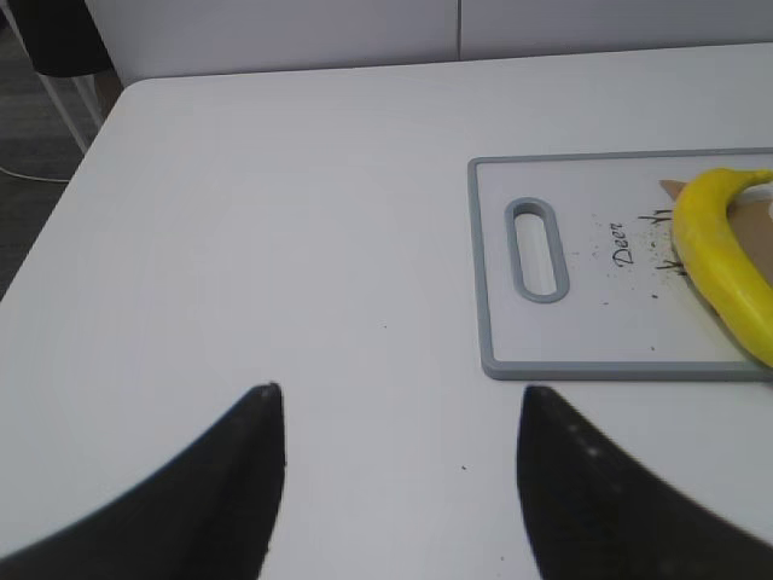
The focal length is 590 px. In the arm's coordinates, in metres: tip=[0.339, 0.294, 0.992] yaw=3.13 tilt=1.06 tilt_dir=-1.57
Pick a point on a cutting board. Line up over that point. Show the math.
Cutting board: at (586, 295)
Where the gripper would land: below the image
Offset right in the image ≈ 0.133 m
Offset up in the image ≈ 0.214 m
Image right, in the arm's axes = (cos(yaw), sin(yaw)) = (cos(3.13), sin(3.13)) = (-1.000, 0.012)
Image up, in the arm's axes = (-sin(yaw), cos(yaw)) = (-0.012, -1.000)
Move = offset right · image right + offset up · image up = 0.133 · (-1.000, 0.012) + 0.214 · (-0.012, -1.000) = (-0.136, -0.212) m
Goal = tip + move = (0.339, 0.294) + (-0.136, -0.212) = (0.203, 0.082) m
Distance to move = √((-0.136)² + (-0.212)²) = 0.252 m
Already lined up (within 0.02 m)? 0.252 ≥ 0.02, so no
